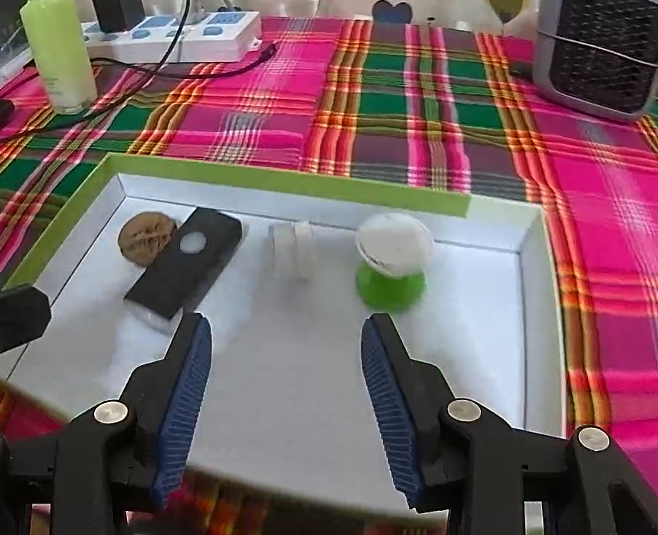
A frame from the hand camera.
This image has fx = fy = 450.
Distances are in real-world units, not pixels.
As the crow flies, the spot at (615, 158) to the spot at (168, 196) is 31.9 cm.
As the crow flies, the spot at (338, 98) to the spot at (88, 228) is 20.8 cm.
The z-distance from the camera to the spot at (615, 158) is 28.5 cm.
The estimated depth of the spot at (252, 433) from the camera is 17.3 cm.
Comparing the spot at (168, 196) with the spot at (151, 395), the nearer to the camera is the spot at (151, 395).
